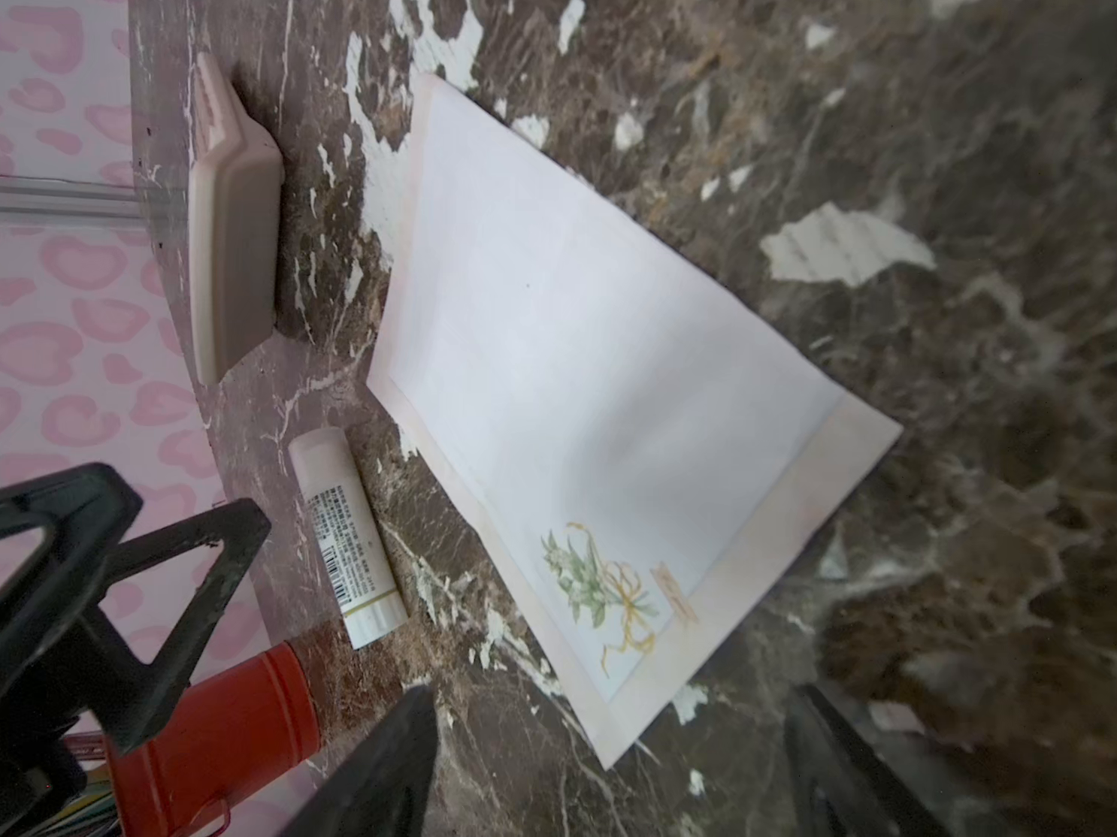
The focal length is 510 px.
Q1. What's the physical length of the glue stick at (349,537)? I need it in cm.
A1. ~9.6 cm

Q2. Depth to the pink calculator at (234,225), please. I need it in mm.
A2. ~234 mm

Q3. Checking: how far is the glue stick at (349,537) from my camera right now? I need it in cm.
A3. ~23.4 cm

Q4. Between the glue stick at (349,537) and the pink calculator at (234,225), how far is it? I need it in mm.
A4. ~146 mm

